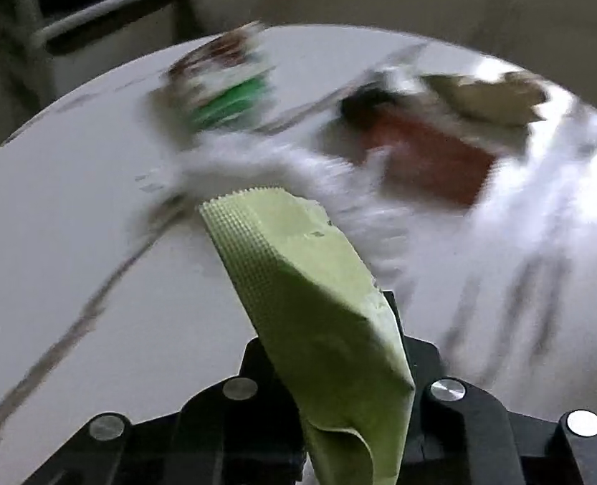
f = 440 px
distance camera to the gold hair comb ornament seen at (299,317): not visible
